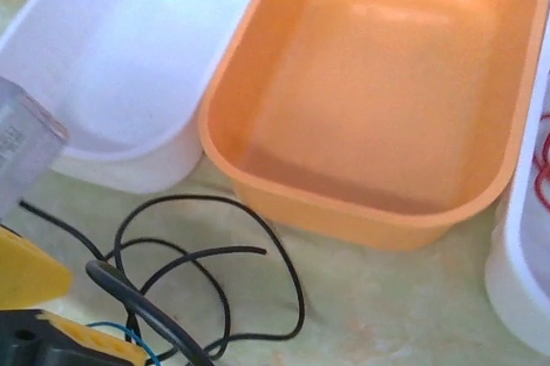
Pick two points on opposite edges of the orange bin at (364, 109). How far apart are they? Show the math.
Actual size ≈ 16.2 cm
Edges: (227, 51), (525, 109)
Size in pixels = √((525 − 227)² + (109 − 51)²) = 304 px
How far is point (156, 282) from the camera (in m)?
0.293
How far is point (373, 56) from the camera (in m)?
0.333
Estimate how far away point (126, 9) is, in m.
0.402
